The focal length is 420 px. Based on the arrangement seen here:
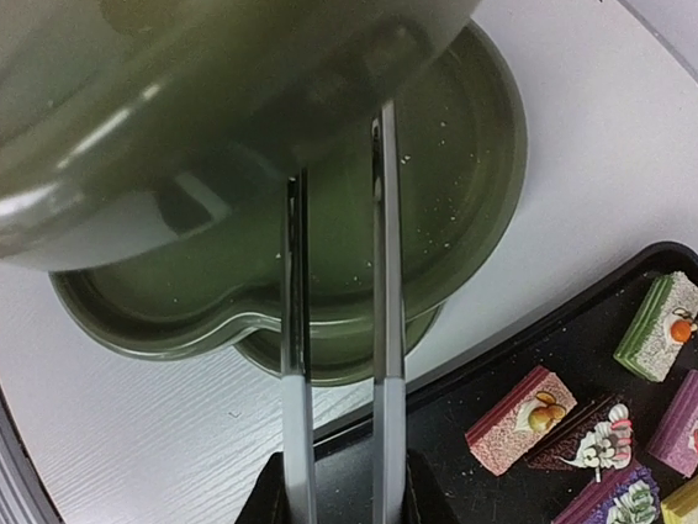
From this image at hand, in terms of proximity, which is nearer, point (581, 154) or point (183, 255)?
point (183, 255)

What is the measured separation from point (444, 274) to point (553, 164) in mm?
190

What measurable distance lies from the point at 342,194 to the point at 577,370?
203 millimetres

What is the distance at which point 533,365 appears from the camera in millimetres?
252

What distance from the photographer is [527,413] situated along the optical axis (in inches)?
8.39

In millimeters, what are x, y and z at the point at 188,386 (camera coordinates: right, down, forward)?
(-120, 93, 292)

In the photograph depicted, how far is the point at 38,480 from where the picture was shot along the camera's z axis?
313 mm

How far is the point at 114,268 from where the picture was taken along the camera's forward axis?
16.7 centimetres

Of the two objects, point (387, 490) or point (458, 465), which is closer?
point (387, 490)

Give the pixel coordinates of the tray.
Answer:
[448, 502]

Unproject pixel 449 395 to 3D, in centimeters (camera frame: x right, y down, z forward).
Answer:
(6.5, 8.6, 25.9)

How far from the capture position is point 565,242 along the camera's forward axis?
26.0 centimetres

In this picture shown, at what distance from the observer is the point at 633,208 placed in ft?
0.829

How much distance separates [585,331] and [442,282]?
177 mm

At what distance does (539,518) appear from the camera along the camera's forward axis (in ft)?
0.773

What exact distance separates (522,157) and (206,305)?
0.413ft

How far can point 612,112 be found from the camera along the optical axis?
26.3cm

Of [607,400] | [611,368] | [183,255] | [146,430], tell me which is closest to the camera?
[183,255]
